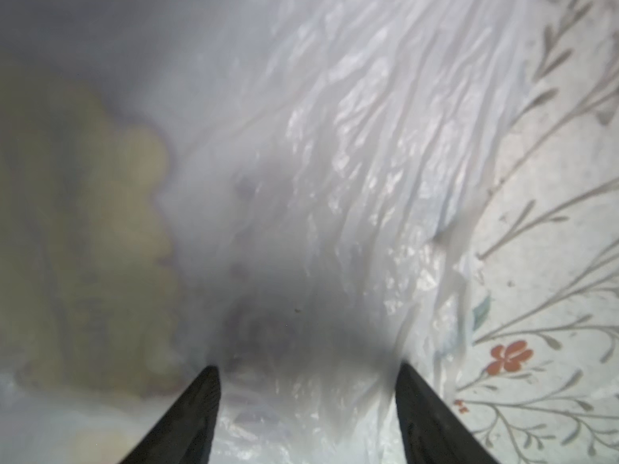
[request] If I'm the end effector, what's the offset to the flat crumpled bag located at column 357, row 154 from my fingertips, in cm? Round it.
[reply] Looks like 1 cm to the right, 7 cm up and 0 cm forward.
